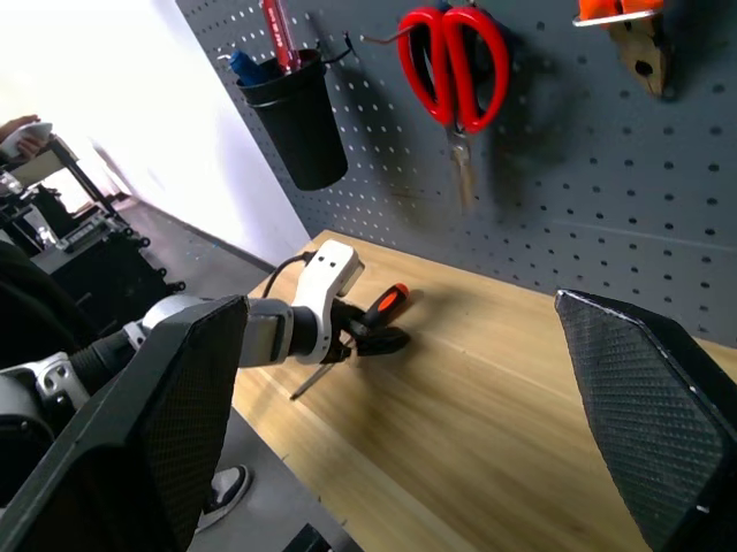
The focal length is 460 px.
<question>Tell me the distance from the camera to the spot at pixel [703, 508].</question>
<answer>6.1 cm</answer>
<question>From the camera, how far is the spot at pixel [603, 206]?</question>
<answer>34.0 cm</answer>
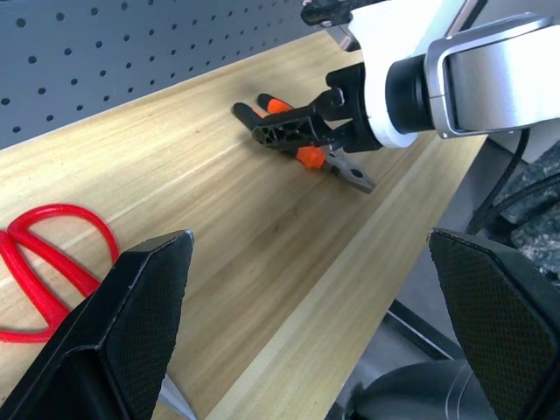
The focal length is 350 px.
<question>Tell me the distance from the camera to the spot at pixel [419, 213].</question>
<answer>33.4 cm</answer>
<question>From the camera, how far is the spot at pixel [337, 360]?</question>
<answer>22.8 cm</answer>
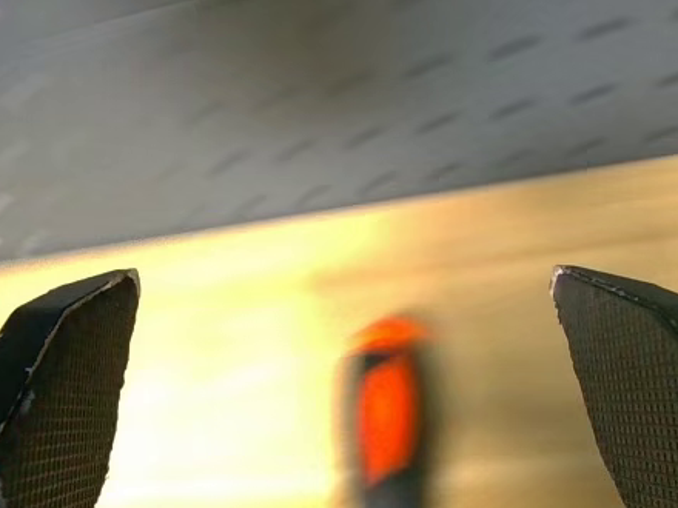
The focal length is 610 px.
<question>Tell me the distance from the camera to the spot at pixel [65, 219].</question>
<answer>28.0 cm</answer>
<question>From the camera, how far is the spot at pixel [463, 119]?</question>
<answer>23.9 cm</answer>
